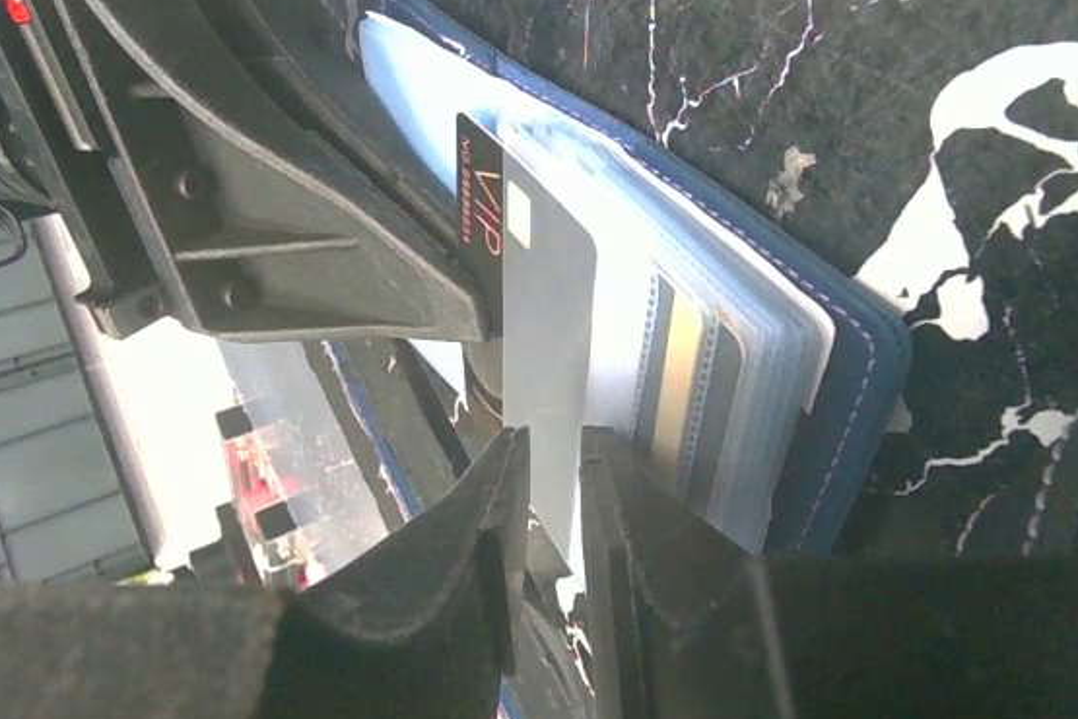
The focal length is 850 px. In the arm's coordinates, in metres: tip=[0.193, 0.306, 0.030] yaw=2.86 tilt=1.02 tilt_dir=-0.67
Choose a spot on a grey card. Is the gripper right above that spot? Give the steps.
Grey card: pixel (550, 298)
Going straight down, the gripper lands at: (662, 398)
Gap right in the picture ~ -0.021 m
Gap up in the picture ~ 0.016 m
Picture right, in the arm's axes = (cos(yaw), sin(yaw)) = (cos(2.86), sin(2.86)) = (-0.961, 0.278)
Picture up, in the arm's axes = (-sin(yaw), cos(yaw)) = (-0.278, -0.961)
Move = gap right * picture right + gap up * picture up = -0.021 * (-0.961, 0.278) + 0.016 * (-0.278, -0.961) = (0.016, -0.021) m
Goal = tip + move = (0.193, 0.306) + (0.016, -0.021) = (0.209, 0.285) m
Distance to move = sqrt(0.016**2 + (-0.021)**2) = 0.026 m
Lined up (within 0.02 m)? 0.026 >= 0.02, so no
